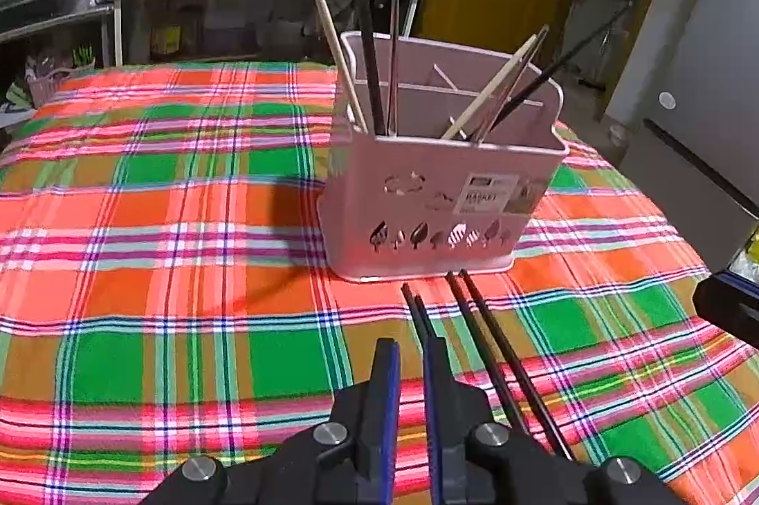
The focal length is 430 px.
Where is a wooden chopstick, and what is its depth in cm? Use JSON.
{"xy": [342, 68], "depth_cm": 22.9}
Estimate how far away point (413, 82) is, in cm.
29.8
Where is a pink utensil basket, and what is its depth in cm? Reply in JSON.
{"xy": [414, 204], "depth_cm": 26.2}
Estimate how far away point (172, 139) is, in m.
0.344
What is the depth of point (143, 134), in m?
0.342
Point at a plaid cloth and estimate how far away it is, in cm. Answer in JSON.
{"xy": [130, 301], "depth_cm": 21.8}
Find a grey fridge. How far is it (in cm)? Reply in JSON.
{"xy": [741, 99], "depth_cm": 87.7}
